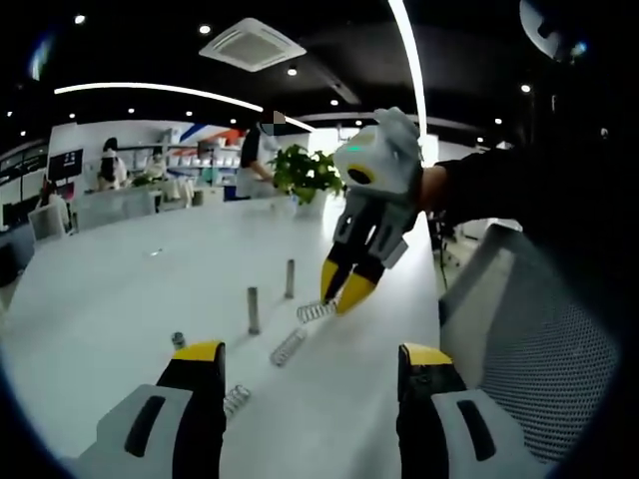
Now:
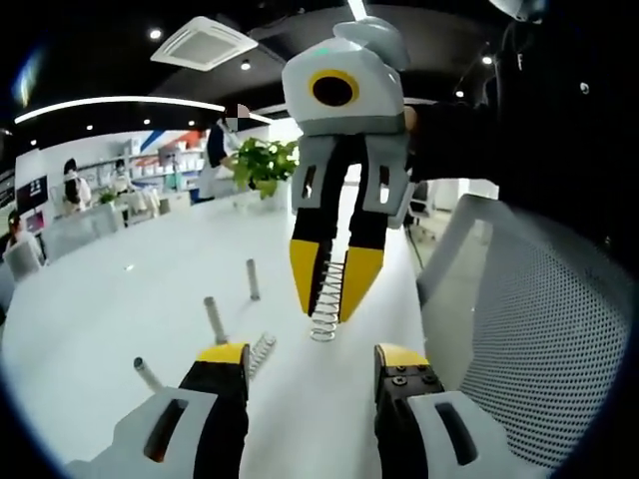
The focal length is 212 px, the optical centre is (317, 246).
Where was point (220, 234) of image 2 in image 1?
[256, 232]
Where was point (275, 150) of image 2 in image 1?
[317, 159]
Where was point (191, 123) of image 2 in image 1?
[232, 121]
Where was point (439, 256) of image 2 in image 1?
[463, 280]
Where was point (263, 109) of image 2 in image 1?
[305, 116]
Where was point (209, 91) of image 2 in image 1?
[253, 92]
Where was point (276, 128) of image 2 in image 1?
[316, 136]
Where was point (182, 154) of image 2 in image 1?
[221, 150]
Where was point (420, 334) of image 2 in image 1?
[438, 346]
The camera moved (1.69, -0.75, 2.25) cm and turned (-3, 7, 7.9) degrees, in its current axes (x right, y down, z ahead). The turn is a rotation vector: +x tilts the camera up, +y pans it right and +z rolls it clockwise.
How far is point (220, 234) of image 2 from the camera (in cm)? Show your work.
In image 1: (256, 232)
Lens distortion: too large to triangulate
Depth ~ 57.8 cm
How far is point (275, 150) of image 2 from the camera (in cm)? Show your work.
In image 1: (317, 159)
Lens distortion: too large to triangulate
Depth ~ 77.9 cm
